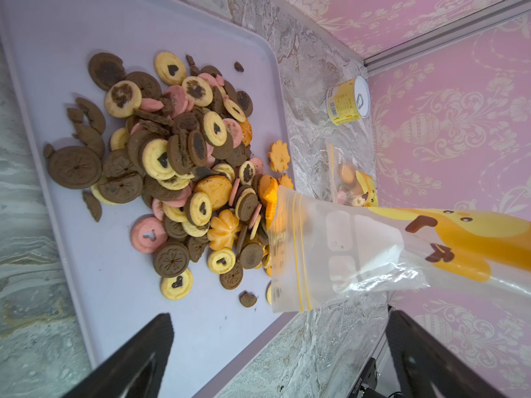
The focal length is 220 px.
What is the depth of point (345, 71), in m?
0.531
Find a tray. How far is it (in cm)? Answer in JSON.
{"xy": [52, 33], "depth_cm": 16.2}
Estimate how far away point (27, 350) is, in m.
0.150
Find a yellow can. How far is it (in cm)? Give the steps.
Pixel: (348, 96)
Endpoints: (327, 107), (369, 94)
Apparent size = √((369 - 327)² + (107 - 94)²) = 44 px
Real size ≈ 9.3 cm
Depth = focal length · real size / apparent size = 220 · 9.3 / 44 = 46.5 cm
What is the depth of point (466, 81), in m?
0.554
